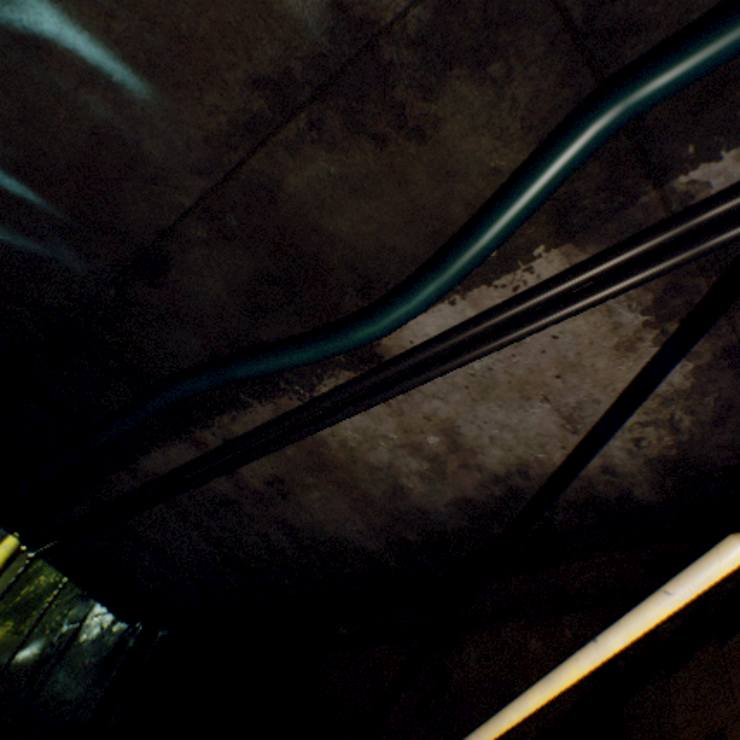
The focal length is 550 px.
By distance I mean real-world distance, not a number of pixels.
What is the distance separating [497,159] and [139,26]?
1.27 m

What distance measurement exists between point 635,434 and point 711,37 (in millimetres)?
1558

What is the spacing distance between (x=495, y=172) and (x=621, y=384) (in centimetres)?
106

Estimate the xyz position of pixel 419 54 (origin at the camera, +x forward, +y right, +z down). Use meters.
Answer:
(1.79, 0.15, -1.02)

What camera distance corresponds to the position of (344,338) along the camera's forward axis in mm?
2390

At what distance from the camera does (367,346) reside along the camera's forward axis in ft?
8.45

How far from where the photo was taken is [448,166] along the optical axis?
79.6 inches

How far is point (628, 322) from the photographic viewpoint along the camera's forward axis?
2.27m

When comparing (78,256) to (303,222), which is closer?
(303,222)

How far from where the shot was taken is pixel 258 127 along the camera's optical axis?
198 cm

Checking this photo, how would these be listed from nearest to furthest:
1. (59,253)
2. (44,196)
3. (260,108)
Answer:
(260,108)
(44,196)
(59,253)

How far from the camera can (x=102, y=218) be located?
2.28 meters

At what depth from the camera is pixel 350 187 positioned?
2.12 m

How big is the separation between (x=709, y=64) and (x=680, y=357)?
42.8 inches

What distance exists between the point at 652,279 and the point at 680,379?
53 cm

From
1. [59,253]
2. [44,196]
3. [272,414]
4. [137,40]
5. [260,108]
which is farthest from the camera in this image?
[272,414]

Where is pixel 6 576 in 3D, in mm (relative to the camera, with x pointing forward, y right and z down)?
(11785, -8193, 4624)

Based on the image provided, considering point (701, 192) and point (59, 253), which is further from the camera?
point (59, 253)

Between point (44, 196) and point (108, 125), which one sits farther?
point (44, 196)

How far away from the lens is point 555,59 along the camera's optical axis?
1768 mm

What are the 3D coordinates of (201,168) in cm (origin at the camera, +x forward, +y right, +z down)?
(211, -67, -80)

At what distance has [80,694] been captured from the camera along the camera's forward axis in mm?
4428

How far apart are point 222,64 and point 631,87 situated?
1290 millimetres
